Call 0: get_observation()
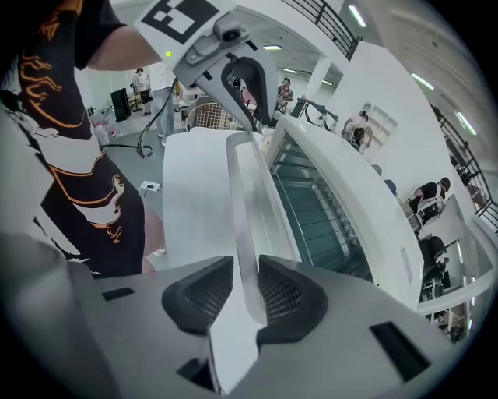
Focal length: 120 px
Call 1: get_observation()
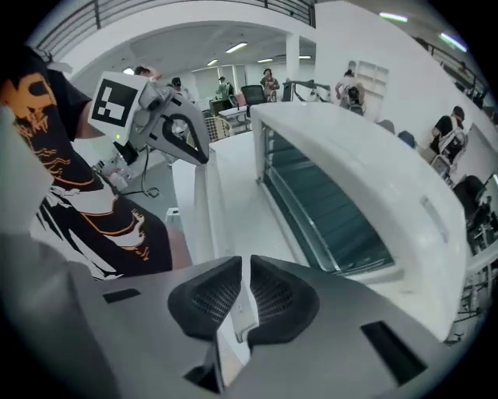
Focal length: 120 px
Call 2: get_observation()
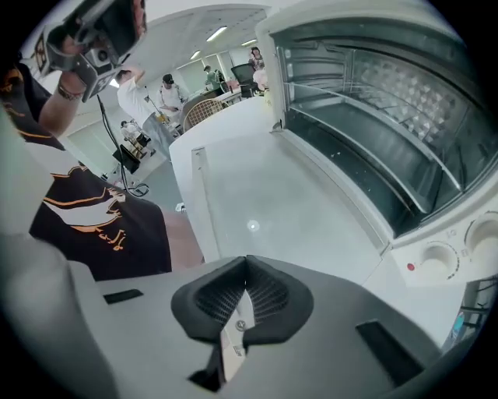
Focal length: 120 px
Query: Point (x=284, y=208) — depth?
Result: 19.3 cm
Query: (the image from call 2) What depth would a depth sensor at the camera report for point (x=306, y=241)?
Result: 15.9 cm
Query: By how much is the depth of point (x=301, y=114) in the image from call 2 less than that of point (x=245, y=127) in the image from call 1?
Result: 223.3 cm
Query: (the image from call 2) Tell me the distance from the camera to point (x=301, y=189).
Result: 20.2 cm
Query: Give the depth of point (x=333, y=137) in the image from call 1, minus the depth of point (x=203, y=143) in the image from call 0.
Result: -42.9 cm
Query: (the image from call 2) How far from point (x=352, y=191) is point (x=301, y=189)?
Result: 8.7 cm
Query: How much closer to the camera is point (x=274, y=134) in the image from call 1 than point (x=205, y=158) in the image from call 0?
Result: 20.2 cm
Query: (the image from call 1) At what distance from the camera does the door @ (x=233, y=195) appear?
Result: 41.7 cm
